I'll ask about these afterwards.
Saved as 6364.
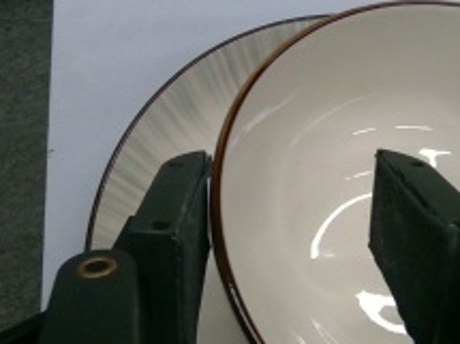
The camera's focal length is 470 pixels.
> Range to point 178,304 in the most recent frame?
The camera is 7.5 cm from point 178,304 in the most recent frame.
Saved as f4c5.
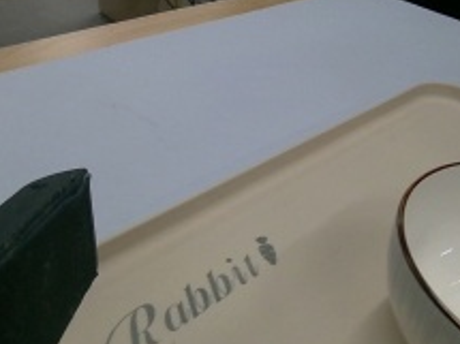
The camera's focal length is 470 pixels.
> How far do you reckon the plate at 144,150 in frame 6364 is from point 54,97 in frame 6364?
Roughly 6.7 cm.
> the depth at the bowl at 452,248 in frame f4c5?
About 21.0 cm from the camera.
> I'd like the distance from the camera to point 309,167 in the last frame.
That's 30.5 cm.
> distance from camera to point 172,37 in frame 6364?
Maybe 21.0 cm.
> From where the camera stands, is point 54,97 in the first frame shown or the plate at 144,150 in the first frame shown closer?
Closer: the plate at 144,150 in the first frame shown
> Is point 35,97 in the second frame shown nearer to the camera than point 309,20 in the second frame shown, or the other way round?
That would be point 35,97 in the second frame shown.
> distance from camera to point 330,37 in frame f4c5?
Around 48.8 cm.
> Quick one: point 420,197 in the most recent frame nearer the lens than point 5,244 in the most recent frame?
No.
